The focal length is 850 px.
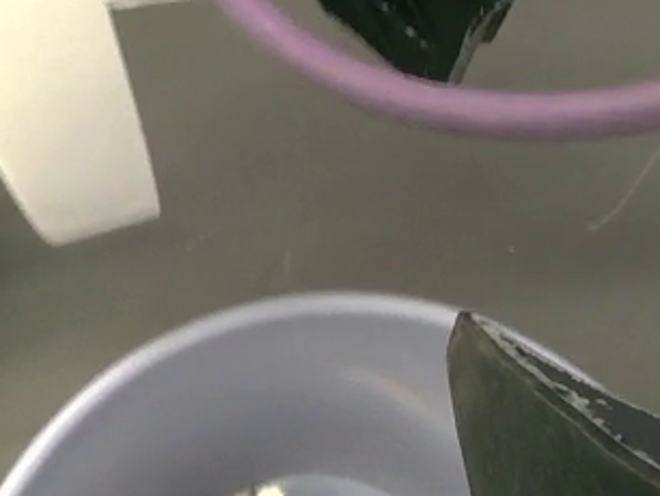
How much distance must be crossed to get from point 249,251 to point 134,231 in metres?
0.081

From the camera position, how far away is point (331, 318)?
11.49 inches

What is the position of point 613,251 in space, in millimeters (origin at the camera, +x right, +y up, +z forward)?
(191, -2, 597)

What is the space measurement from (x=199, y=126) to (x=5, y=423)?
24.8cm

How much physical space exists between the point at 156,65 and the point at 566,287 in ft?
1.104

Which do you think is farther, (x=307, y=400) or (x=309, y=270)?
(x=309, y=270)

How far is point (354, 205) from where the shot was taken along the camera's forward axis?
0.598 meters

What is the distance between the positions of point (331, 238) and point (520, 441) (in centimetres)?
47.1

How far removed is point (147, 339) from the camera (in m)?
0.553

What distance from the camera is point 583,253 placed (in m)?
0.595

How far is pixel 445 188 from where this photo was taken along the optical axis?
607 mm

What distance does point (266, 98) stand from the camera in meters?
0.627

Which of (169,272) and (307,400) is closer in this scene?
(307,400)

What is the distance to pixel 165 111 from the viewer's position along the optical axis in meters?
0.618

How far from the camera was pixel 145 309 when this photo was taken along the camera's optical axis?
22.07 inches

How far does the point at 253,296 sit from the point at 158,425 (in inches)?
10.25

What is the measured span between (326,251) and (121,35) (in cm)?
23.8

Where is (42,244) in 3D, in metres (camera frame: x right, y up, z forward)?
(-0.201, 0.002, 0.573)

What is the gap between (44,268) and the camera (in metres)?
0.567

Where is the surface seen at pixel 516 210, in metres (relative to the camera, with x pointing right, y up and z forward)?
(0.128, 0.027, 0.604)
